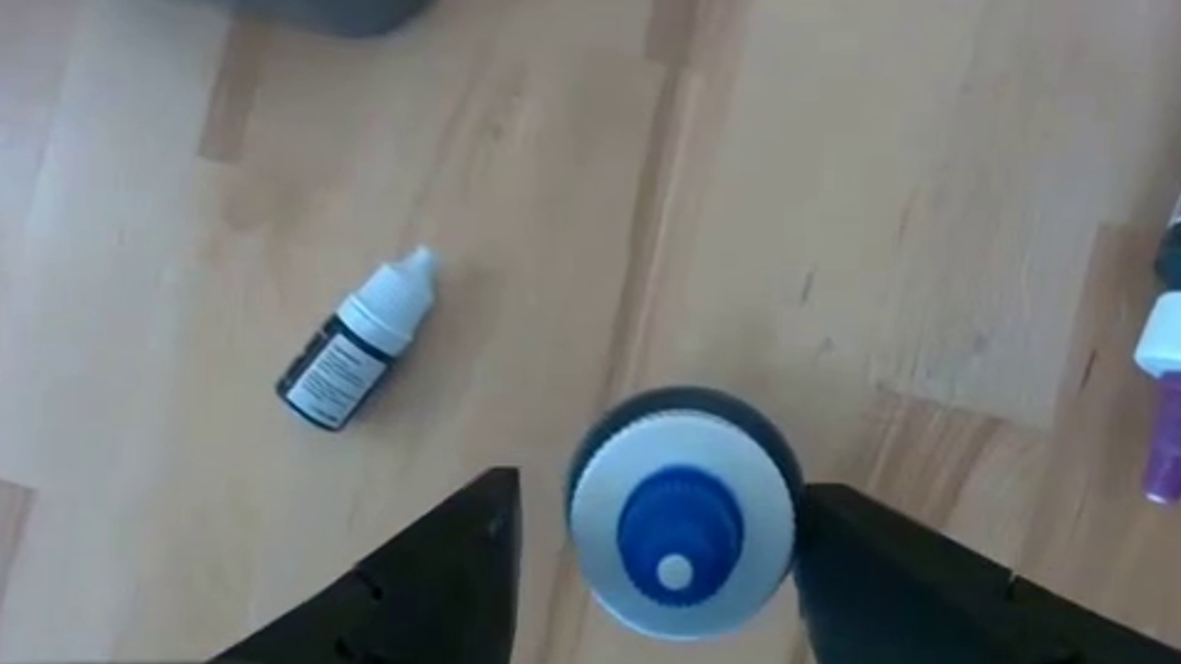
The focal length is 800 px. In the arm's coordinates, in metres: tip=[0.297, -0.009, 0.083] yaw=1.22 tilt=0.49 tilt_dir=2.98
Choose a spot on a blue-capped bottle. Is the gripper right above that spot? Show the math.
Blue-capped bottle: pixel (674, 516)
Where the gripper would land: (662, 507)
Gap right in the picture: about 0.001 m
Gap up in the picture: about -0.001 m
Picture right, in the arm's axes = (cos(yaw), sin(yaw)) = (cos(1.22), sin(1.22)) = (0.344, 0.939)
Picture up, in the arm's axes = (-sin(yaw), cos(yaw)) = (-0.939, 0.344)
Move = gap right * picture right + gap up * picture up = 0.001 * (0.344, 0.939) + (-0.001) * (-0.939, 0.344) = (0.001, 0.001) m
New position = tip + move = (0.297, -0.009) + (0.001, 0.001) = (0.298, -0.008) m
Distance to move = sqrt(0.001^2 + 0.001^2) = 0.001 m
Lined up (within 0.02 m)? 0.001 < 0.02, so yes
